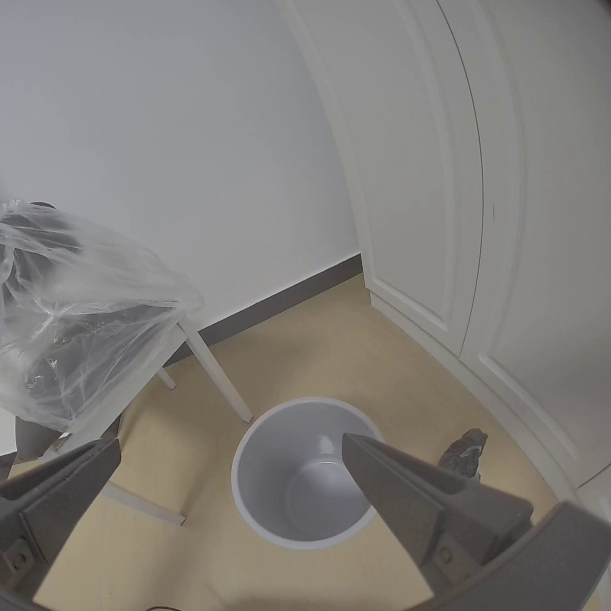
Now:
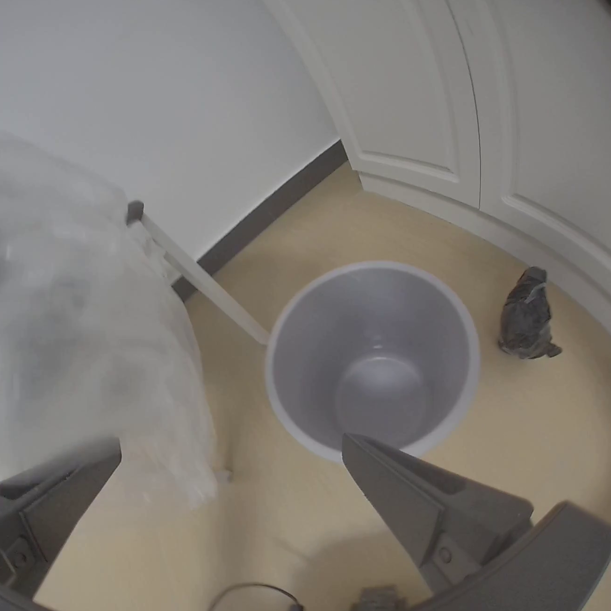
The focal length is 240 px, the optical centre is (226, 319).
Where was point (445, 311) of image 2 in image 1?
hidden
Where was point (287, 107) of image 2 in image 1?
[326, 214]
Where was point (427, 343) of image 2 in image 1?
hidden
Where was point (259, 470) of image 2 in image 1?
[208, 524]
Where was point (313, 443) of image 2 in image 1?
[250, 519]
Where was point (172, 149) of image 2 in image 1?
[217, 227]
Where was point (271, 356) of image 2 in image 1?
[241, 448]
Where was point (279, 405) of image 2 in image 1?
[235, 485]
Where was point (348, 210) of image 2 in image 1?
[351, 321]
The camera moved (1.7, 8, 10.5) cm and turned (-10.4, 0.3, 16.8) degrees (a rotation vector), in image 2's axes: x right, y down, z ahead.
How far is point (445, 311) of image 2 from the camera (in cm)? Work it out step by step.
Same point in image 1: hidden, so can't triangulate
Depth by eye ≈ 20.0 cm
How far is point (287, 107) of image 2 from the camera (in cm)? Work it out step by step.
Same point in image 1: (326, 214)
Lens distortion: too large to triangulate
Depth by eye ≈ 61.1 cm
